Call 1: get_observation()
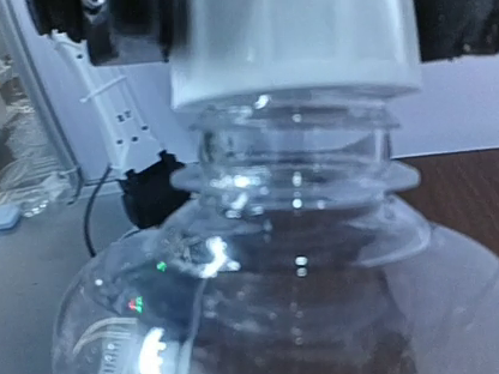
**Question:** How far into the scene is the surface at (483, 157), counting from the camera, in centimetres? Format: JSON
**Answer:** {"result_cm": 60.1}

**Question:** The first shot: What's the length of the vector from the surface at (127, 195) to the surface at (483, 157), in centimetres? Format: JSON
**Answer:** {"result_cm": 55.4}

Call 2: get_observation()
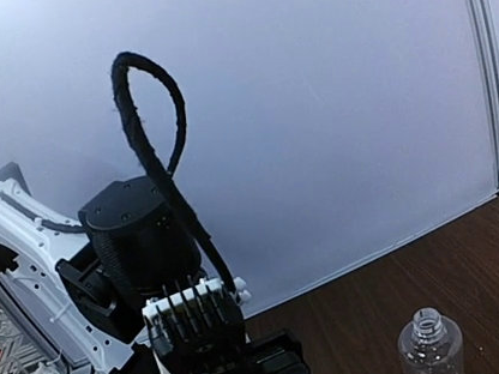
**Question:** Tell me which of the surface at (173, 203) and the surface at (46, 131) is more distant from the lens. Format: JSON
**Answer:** {"result": "surface at (46, 131)"}

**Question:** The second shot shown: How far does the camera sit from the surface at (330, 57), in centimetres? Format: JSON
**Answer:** {"result_cm": 62.1}

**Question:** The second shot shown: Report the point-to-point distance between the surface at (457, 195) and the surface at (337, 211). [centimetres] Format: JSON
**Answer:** {"result_cm": 27.2}

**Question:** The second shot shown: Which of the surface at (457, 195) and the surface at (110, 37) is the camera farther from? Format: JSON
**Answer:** {"result": "surface at (457, 195)"}

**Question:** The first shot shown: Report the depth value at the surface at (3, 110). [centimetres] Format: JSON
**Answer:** {"result_cm": 116.4}

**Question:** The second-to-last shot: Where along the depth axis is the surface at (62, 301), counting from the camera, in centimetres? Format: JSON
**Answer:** {"result_cm": 53.1}

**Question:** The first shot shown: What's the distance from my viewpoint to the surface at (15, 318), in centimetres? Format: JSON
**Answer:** {"result_cm": 52.2}

